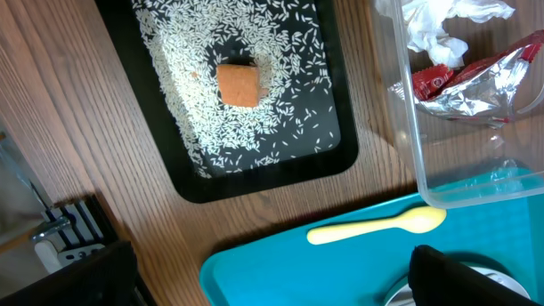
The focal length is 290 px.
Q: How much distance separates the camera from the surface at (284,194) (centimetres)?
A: 33.5 cm.
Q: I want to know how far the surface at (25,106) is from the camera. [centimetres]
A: 31.3 cm.
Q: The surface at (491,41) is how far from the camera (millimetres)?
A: 267 mm.
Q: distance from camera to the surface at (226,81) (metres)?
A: 0.266 m.
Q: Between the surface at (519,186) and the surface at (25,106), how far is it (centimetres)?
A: 47.6 cm.
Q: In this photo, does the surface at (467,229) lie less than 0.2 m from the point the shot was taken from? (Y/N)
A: N.
